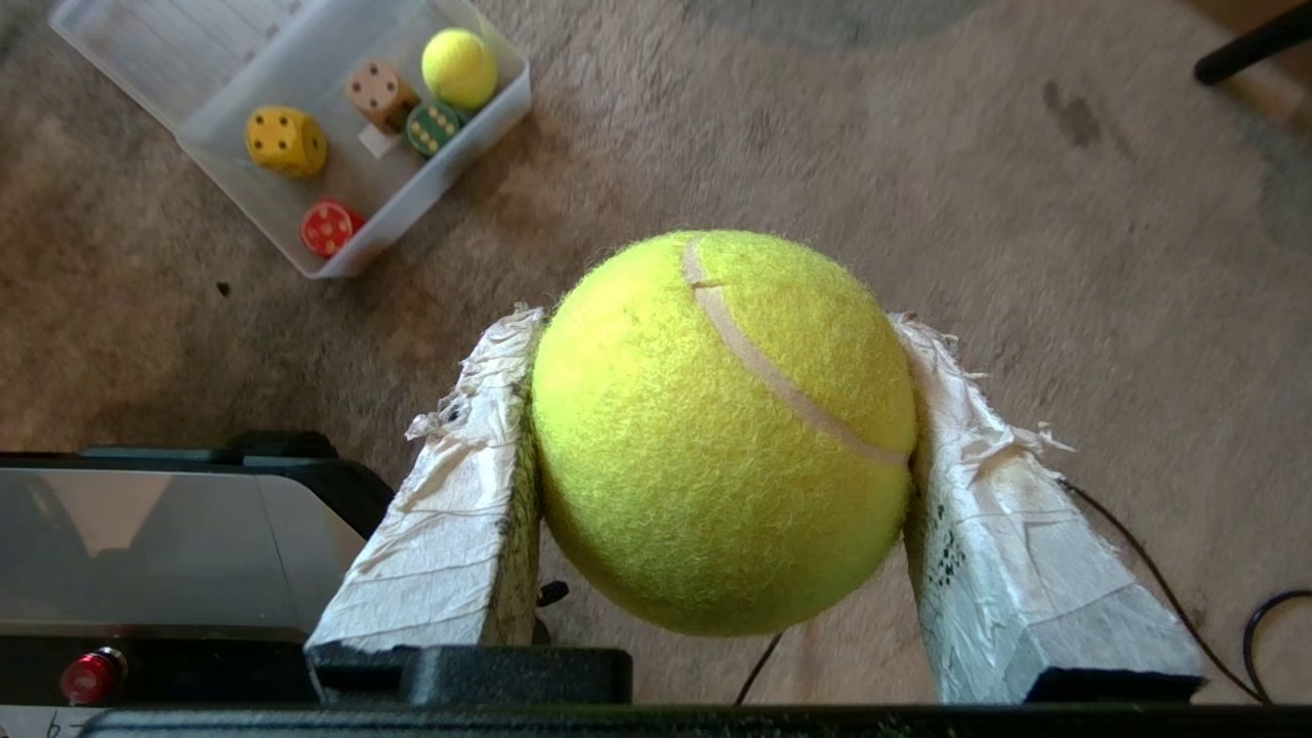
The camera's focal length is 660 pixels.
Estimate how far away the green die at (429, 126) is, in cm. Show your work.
True size ~ 4.7 cm
Edge pixels: (411, 145), (448, 108)
Apparent size = sqrt((448 - 411)**2 + (145 - 108)**2) = 52 px
Depth = focal length * true size / apparent size = 660 * 4.7 / 52 = 59.7 cm
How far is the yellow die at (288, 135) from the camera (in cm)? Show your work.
True size ~ 5.9 cm
Edge pixels: (276, 172), (297, 109)
Apparent size = sqrt((297 - 276)**2 + (172 - 109)**2) = 66 px
Depth = focal length * true size / apparent size = 660 * 5.9 / 66 = 59.0 cm
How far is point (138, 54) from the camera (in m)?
0.646
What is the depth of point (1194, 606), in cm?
66.0
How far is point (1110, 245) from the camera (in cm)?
66.1
